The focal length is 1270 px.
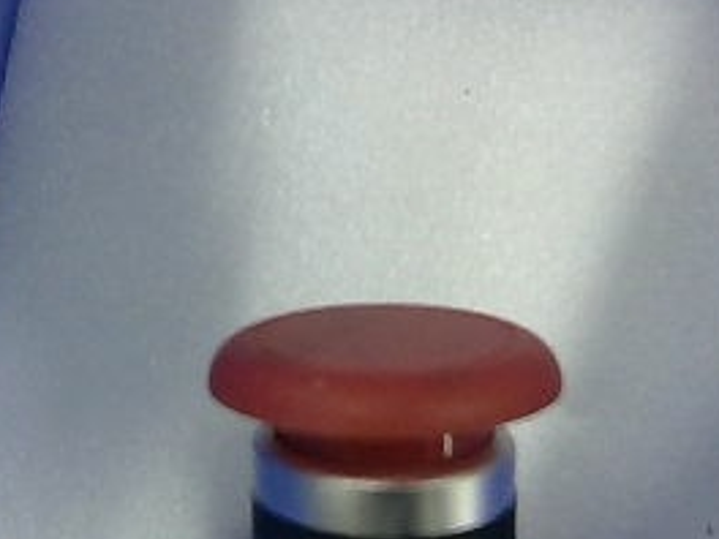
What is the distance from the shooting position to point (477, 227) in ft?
0.682

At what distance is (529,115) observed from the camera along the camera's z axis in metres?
0.203

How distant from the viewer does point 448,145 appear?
20.4 cm

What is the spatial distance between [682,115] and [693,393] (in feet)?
0.157

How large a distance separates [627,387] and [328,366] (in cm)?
8.9

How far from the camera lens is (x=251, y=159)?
0.202m

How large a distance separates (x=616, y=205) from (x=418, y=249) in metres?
0.033

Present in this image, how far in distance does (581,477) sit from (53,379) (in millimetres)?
91

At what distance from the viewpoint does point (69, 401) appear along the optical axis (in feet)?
0.694

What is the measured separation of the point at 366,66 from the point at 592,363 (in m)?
0.063

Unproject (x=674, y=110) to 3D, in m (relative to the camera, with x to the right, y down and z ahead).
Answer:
(0.050, -0.026, 0.204)

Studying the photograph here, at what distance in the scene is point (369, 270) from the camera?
0.209 metres

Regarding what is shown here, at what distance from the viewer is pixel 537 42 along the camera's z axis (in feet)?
0.654

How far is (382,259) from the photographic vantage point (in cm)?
20.9

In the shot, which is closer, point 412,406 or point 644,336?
point 412,406

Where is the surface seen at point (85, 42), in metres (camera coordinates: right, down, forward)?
(-0.043, -0.036, 0.194)

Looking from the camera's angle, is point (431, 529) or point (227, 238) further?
point (227, 238)

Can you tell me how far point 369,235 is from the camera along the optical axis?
0.207m

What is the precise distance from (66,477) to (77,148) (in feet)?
0.189

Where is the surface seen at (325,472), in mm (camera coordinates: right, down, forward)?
(-4, 22, 142)
